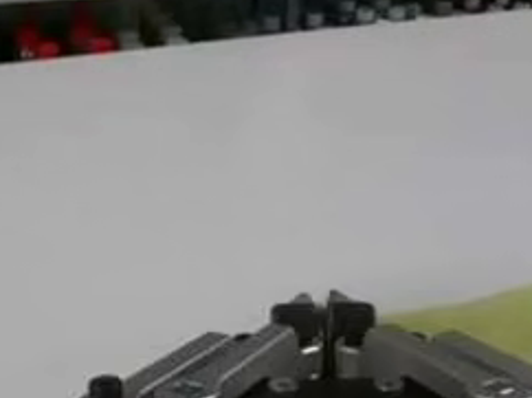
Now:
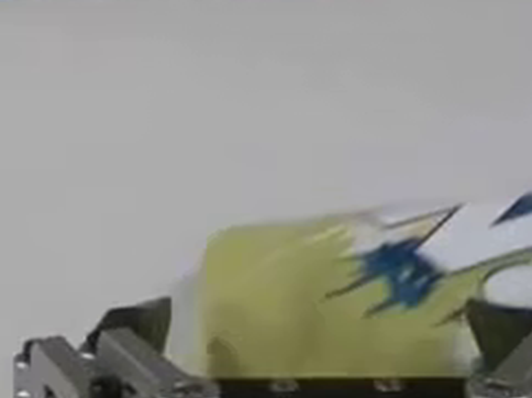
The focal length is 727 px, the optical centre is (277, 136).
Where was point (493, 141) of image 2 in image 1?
[357, 217]
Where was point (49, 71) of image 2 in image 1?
out of view
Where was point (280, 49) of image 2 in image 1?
[92, 140]
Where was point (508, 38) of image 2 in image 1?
[327, 110]
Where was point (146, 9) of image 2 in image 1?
out of view
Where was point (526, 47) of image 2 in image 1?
[346, 117]
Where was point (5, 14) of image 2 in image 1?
out of view
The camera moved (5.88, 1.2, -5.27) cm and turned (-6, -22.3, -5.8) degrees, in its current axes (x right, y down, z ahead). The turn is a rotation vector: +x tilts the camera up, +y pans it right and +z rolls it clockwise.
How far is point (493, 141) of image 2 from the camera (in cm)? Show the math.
Match in image 1: (357, 217)
Lens distortion: small
Without the rotation = (357, 217) rotated by (6, 22.3, 5.8) degrees = (665, 169)
Shift in x = 665 − 493 = 172 px
Pixels from centre = 665 − 277 = 388 px
Depth = (focal length × move right − pixels from centre × move ahead) ÷ shift = (727 × 5.88 − 388 × (-5.27)) ÷ 172 = (4274.76 − (-2044.76)) ÷ 172 = 6319.52 ÷ 172 = 36.7 cm
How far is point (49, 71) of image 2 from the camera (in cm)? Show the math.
Match in image 1: out of view, so can't triangulate
Depth ≈ 46.1 cm
